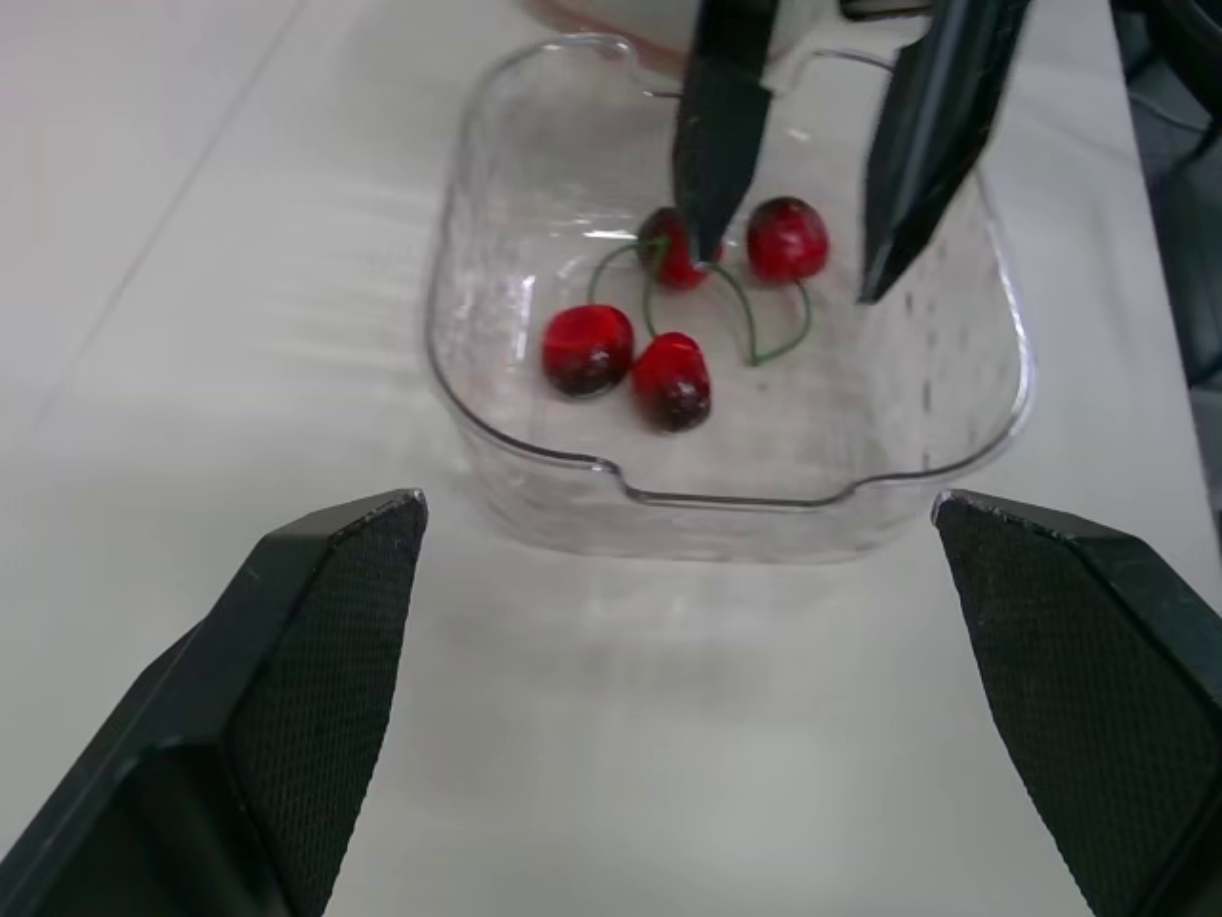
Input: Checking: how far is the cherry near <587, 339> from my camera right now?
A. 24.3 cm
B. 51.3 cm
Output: A
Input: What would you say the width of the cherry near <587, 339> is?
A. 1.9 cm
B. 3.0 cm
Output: B
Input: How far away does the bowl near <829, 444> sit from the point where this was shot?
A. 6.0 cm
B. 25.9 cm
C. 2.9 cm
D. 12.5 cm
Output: B
